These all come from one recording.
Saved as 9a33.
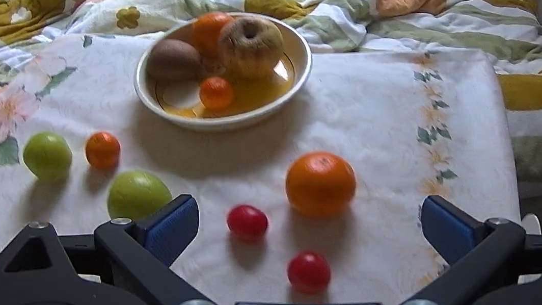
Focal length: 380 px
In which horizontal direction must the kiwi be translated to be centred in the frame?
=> right
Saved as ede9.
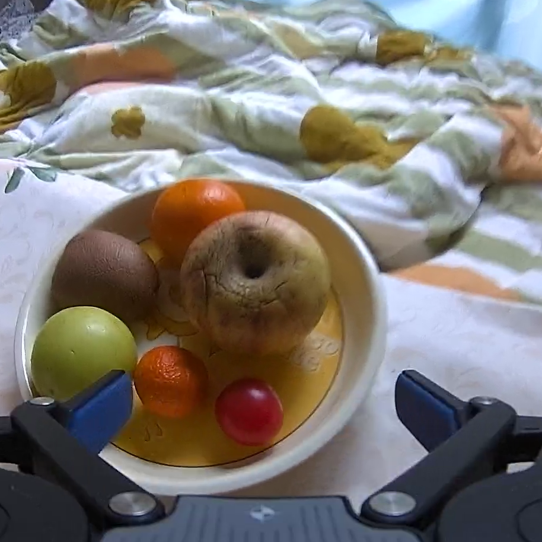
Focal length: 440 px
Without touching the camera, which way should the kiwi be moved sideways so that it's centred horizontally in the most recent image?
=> right
